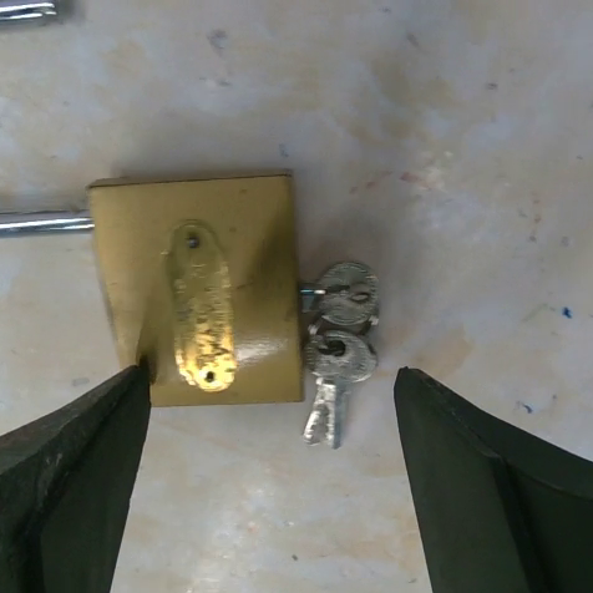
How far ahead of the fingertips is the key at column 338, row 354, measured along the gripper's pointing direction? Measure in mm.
10 mm
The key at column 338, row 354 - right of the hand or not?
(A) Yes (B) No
(A) Yes
